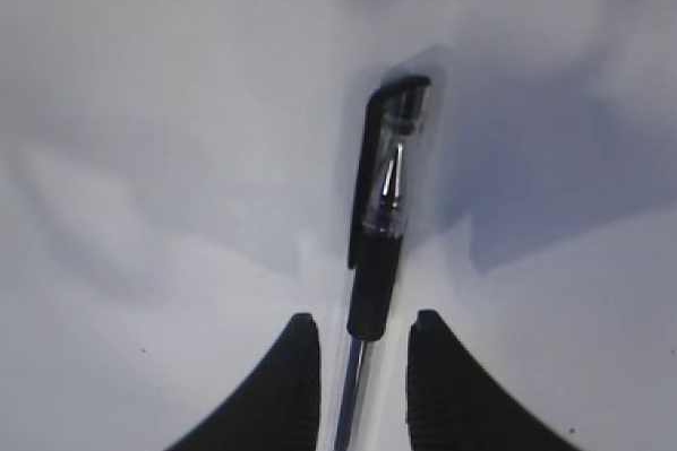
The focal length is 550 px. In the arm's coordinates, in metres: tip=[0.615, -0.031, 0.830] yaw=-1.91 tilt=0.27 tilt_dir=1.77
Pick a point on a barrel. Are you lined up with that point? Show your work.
Barrel: at (360, 321)
Going straight down, the gripper lands at: (375, 274)
Error right in the image ≈ -0.003 m
Error up in the image ≈ -0.015 m
Image right, in the arm's axes = (cos(yaw), sin(yaw)) = (cos(-1.91), sin(-1.91)) = (-0.333, -0.943)
Image up, in the arm's axes = (-sin(yaw), cos(yaw)) = (0.943, -0.333)
Move = error right * image right + error up * image up = -0.003 * (-0.333, -0.943) + (-0.015) * (0.943, -0.333) = (-0.013, 0.008) m
Target = tip + move = (0.615, -0.031) + (-0.013, 0.008) = (0.602, -0.023) m
Distance to move = sqrt((-0.013)^2 + 0.008^2) = 0.015 m
Lined up (within 0.02 m)? 0.015 < 0.02, so yes
